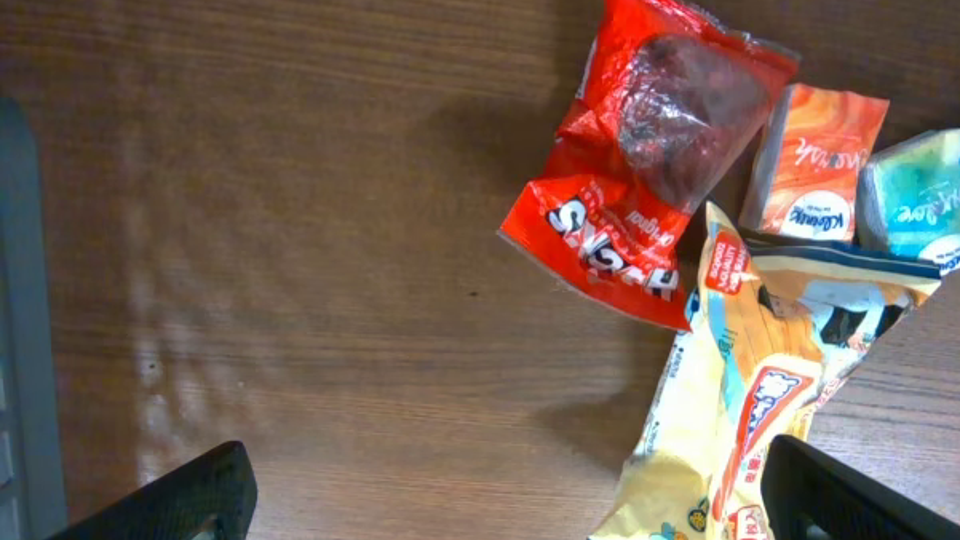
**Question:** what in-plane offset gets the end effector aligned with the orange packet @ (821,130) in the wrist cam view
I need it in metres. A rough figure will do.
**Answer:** 0.15 metres to the right, 0.03 metres up

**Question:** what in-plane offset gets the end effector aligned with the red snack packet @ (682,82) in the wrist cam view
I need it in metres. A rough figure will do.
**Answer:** 0.08 metres to the right, 0.05 metres up

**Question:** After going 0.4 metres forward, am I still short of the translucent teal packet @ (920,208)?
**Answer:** No

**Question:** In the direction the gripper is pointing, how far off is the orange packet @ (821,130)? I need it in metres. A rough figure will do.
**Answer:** ~0.19 metres

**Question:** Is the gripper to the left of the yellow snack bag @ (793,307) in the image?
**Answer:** Yes

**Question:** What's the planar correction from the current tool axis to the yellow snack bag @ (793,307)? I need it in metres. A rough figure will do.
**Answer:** 0.13 metres to the right, 0.04 metres down

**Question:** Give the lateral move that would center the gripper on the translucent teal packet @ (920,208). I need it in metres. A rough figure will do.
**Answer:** 0.21 metres to the right

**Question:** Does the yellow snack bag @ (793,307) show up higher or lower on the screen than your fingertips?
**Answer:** Higher

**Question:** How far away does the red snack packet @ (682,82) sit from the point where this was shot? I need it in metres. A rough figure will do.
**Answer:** ~0.24 metres

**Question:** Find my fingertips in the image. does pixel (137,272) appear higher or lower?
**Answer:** Higher

